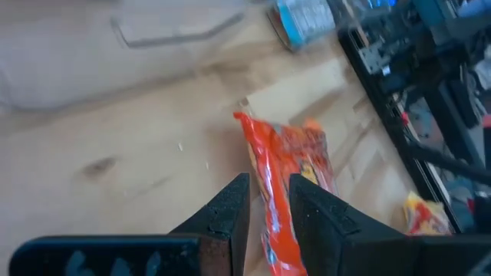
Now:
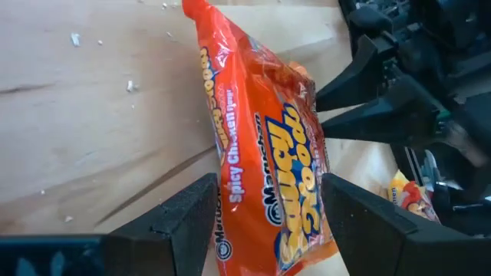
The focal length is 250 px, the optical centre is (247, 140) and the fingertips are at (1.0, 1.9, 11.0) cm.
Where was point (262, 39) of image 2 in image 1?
[283, 107]
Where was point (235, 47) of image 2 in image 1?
[266, 140]
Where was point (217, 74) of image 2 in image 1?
[258, 158]
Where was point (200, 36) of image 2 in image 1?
[246, 134]
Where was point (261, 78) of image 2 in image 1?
[284, 152]
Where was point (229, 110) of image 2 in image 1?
[267, 179]
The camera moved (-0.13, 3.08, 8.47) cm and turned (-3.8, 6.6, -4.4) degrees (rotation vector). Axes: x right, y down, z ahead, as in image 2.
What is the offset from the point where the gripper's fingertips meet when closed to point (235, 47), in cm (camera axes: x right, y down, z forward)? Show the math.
In image 1: (266, 140)
Lens distortion: small
Corrected for the turn = (266, 140) rotated by (3.8, -6.6, 4.4) degrees = (238, 124)
Shift in y = 124 − 47 = 77 px
Pixels from centre = 124 − 140 = -16 px
Depth = (focal length × move down − pixels from centre × move ahead) / shift = (250 × 3.08 − (-16) × 8.47) / 77 = (770 − (-135.52)) / 77 = 905.52 / 77 = 11.8 cm
Right of the camera = (x − centre x) × depth / focal length = (235 − 247) × 11.8 / 250 = -0.6 cm
Down from the camera = (y − centre y) × depth / focal length = (47 − 140) × 11.8 / 250 = -4.4 cm
From the fingertips = (right, down, depth) − fingertips = (-0.6, -4.4, 11.8) − (1.0, 1.9, 11.0) = (-1.6, -6.3, 0.8) cm
Between the fingers? no
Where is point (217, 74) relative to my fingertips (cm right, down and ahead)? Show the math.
In image 1: (258, 158)
Lens distortion: small
Corrected for the turn = (258, 158) rotated by (3.8, -6.6, 4.4) degrees = (228, 141)
Shift in y = 141 − 74 = 67 px
Pixels from centre = 141 − 140 = 1 px
Depth = (focal length × move down − pixels from centre × move ahead) / shift = (250 × 3.08 − 1 × 8.47) / 67 = (770 − 8.47) / 67 = 761.53 / 67 = 11.4 cm
Right of the camera = (x − centre x) × depth / focal length = (217 − 247) × 11.4 / 250 = -1.4 cm
Down from the camera = (y − centre y) × depth / focal length = (74 − 140) × 11.4 / 250 = -3.0 cm
From the fingertips = (right, down, depth) − fingertips = (-1.4, -3.0, 11.4) − (1.0, 1.9, 11.0) = (-2.4, -4.9, 0.4) cm
Between the fingers? no
